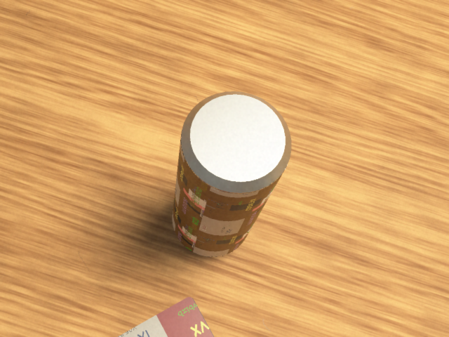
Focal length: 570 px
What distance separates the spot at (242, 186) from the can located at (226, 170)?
0.010 metres

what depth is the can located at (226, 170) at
0.261 metres

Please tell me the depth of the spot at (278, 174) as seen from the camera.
0.266 metres

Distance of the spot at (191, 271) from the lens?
0.376 metres

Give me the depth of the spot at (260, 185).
0.263 metres

